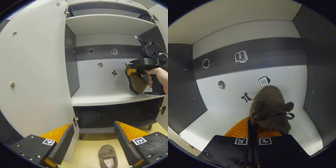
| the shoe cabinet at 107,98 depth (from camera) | 33.2 centimetres |
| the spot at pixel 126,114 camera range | 41.3 centimetres |
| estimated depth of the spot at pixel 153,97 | 26.1 centimetres |
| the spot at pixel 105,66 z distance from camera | 47.3 centimetres |
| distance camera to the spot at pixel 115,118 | 40.2 centimetres |
